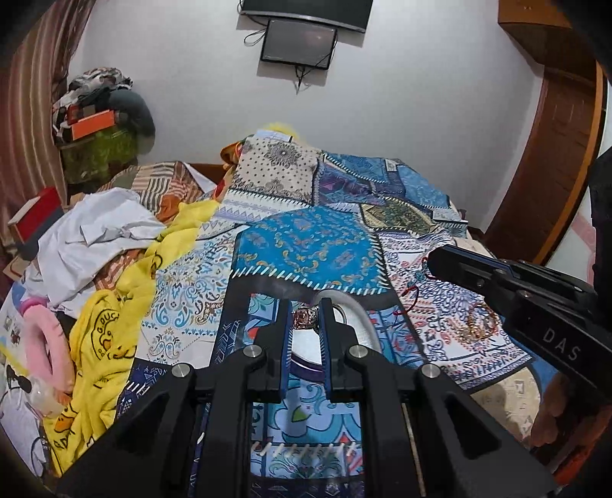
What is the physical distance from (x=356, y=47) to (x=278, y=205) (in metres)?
1.240

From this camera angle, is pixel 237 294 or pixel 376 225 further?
pixel 376 225

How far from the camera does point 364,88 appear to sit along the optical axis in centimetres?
118.8

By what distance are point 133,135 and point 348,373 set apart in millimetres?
1751

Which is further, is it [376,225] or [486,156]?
[486,156]

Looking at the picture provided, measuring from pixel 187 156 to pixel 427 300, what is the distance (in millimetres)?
1635

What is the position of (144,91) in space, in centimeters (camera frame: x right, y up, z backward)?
(-108.3, 103.6, -101.7)

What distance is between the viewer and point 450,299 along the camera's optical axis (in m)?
0.257

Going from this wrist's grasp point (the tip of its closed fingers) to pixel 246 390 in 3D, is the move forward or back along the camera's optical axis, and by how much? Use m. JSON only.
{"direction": "back", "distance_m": 0.068}

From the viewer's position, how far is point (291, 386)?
187 millimetres

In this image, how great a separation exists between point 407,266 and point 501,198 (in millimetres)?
2207

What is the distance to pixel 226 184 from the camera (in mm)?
615

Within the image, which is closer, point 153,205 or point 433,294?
point 433,294

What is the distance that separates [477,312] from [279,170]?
1.816ft

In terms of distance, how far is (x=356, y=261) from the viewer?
1.131 ft

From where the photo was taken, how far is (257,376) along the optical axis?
2.75 inches

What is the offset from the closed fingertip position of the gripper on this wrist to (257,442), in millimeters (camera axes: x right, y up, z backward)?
(-39, -121, -7)

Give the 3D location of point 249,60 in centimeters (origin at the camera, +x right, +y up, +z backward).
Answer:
(-33.7, 110.6, -103.7)

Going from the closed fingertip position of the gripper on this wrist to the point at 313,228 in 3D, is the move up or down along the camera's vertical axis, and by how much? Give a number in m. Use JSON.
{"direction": "up", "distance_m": 0.066}

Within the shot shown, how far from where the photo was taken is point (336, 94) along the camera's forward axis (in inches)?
47.96

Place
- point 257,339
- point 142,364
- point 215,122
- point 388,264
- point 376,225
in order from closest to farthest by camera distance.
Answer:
point 257,339 < point 142,364 < point 388,264 < point 376,225 < point 215,122

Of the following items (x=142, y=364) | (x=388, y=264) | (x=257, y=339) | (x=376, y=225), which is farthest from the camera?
(x=376, y=225)

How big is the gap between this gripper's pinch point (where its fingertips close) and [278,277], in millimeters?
156

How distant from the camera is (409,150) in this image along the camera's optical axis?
57.52 inches

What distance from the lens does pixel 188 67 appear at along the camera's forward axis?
3.272 ft

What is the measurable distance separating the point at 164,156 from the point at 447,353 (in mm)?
1798

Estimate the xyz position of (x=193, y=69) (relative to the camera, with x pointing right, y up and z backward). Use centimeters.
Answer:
(-70.0, 109.8, -101.2)
